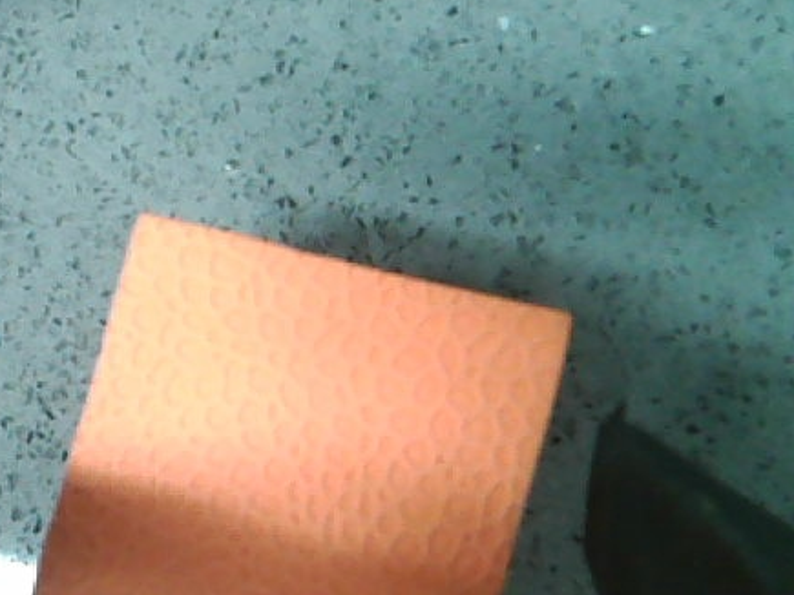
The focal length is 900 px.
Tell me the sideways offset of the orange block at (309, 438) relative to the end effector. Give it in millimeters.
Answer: Right: 3 millimetres.
